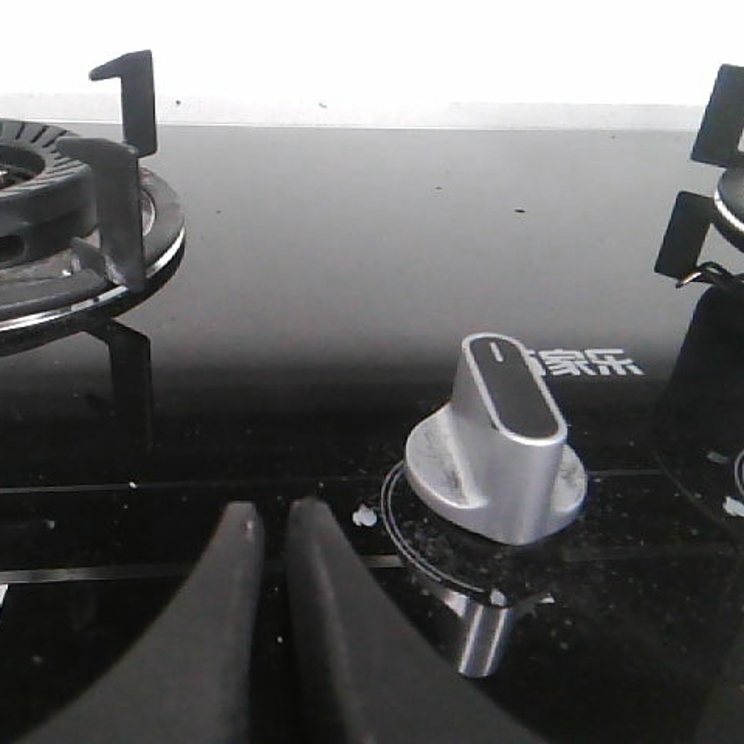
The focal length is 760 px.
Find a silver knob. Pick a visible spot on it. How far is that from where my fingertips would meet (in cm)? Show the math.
Where the fingertips would meet: pixel (275, 557), depth ~ 11.6 cm
Silver knob: pixel (492, 465), depth ~ 17.2 cm
Ahead = object depth - fingertip depth = 17.2 - 11.6 = 5.6 cm
Right of the fingertips ~ 4.8 cm
Down from the fingertips ~ -0.5 cm
Distance = sqrt(ahead**2 + right**2 + down**2) = sqrt(5.6**2 + 4.8**2 + (-0.5)**2) = 7.4 cm
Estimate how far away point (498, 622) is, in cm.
17.0
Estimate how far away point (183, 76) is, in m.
0.56
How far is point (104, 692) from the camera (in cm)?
6.7
